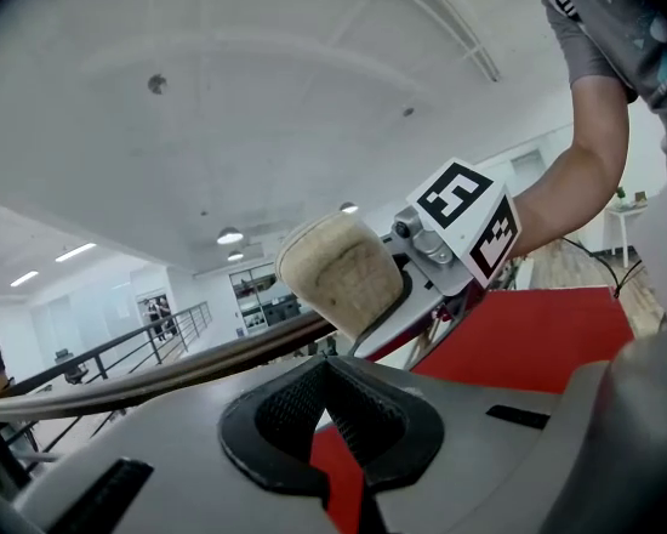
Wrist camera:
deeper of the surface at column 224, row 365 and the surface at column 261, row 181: The surface at column 261, row 181
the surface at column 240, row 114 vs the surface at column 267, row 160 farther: The surface at column 267, row 160
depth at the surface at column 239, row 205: 436 cm
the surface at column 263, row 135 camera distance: 275 cm
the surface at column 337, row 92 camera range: 237 cm
